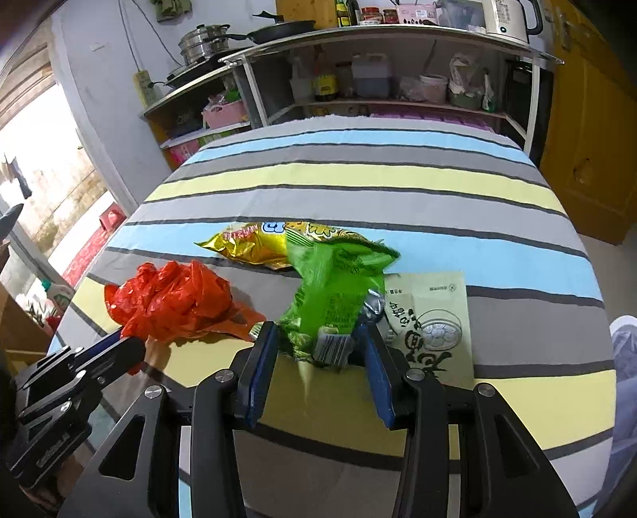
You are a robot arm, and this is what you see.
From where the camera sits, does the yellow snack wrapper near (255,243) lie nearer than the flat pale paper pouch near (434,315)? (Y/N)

N

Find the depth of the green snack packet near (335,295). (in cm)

Around 11.1 cm

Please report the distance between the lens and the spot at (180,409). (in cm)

Around 6.2 cm

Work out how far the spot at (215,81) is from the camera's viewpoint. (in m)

Around 0.801 m

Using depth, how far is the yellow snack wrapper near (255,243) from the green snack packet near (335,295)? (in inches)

Around 3.2 in

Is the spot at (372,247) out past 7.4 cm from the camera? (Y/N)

Y

